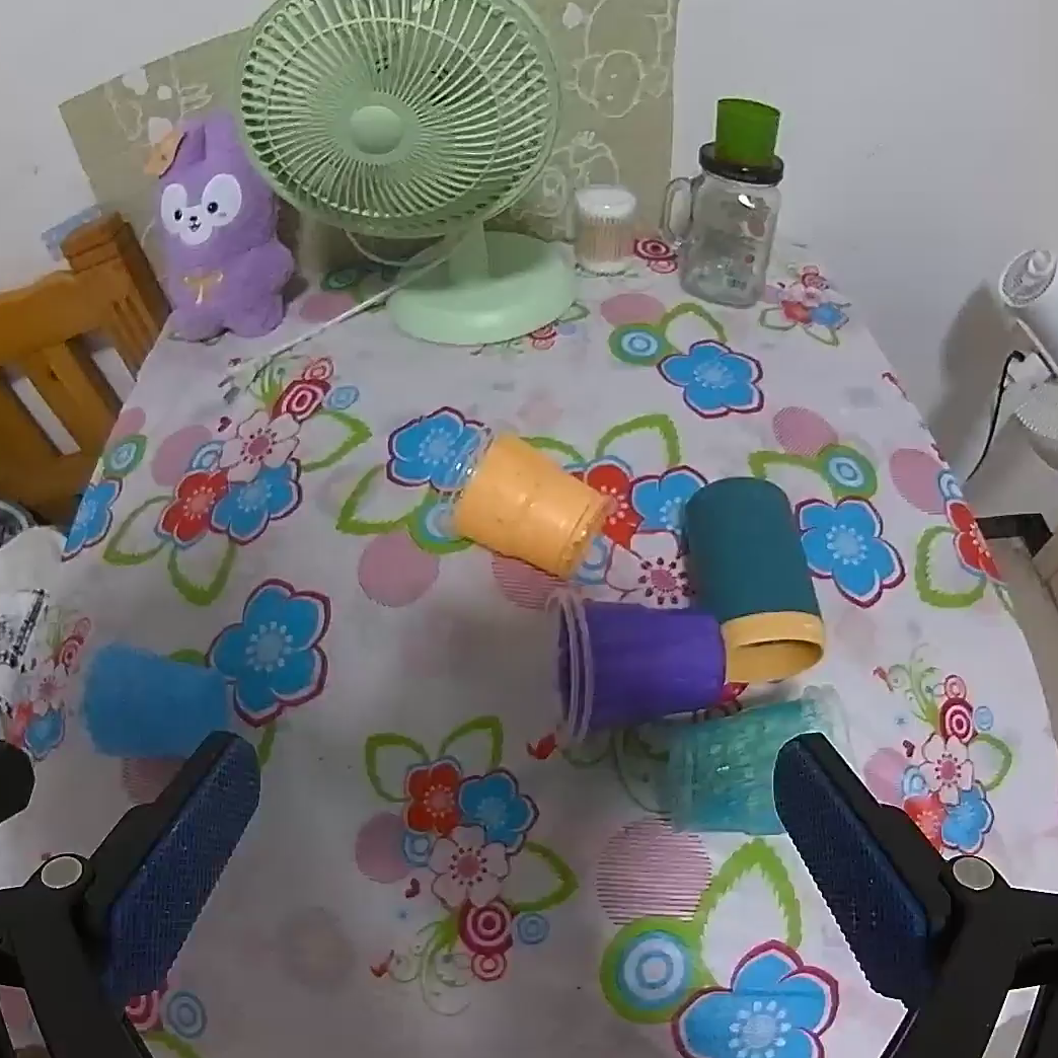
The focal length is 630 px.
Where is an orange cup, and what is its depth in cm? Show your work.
Pixel: (517, 501)
Opposite edges: (468, 474), (591, 544)
Size in pixels = sqrt((591 - 468)^2 + (544 - 474)^2) = 142 px
Physical size: about 7.7 cm
Depth = focal length * physical size / size in pixels = 630 * 7.7 / 142 = 34.2 cm
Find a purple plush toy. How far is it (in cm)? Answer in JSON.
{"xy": [229, 267], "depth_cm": 48.4}
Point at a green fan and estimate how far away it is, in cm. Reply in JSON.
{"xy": [398, 97], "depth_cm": 28.7}
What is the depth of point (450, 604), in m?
0.371
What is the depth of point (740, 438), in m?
0.425
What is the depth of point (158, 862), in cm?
7.1
